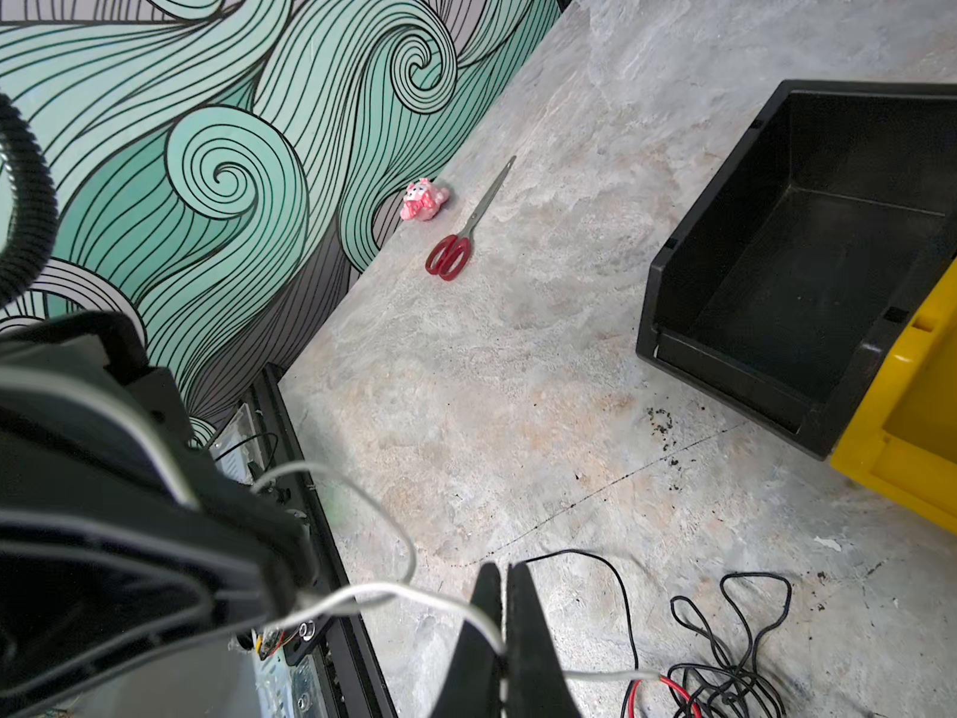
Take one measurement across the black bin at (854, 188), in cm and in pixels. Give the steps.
Physical span ≈ 12.7 cm
Edges: (736, 146), (937, 279)
Span in pixels = sqrt((937 - 736)^2 + (279 - 146)^2) = 241 px
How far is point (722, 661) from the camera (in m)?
0.22
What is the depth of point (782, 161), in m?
0.28
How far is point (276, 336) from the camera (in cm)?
62.7
